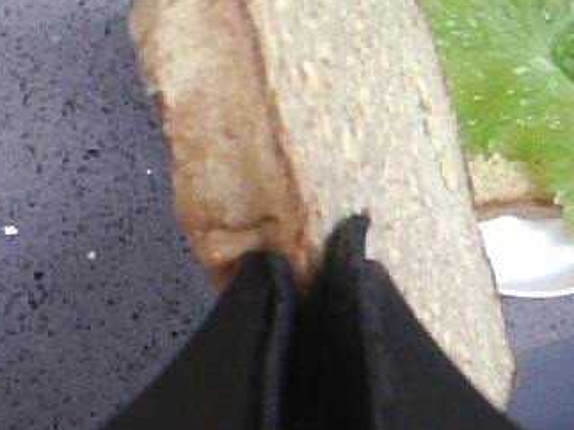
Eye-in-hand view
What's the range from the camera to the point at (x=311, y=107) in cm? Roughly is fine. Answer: Somewhere near 13 cm.
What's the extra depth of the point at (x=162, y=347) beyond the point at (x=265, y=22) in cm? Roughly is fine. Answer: About 15 cm.
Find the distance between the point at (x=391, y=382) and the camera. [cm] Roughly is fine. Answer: 9 cm or so.
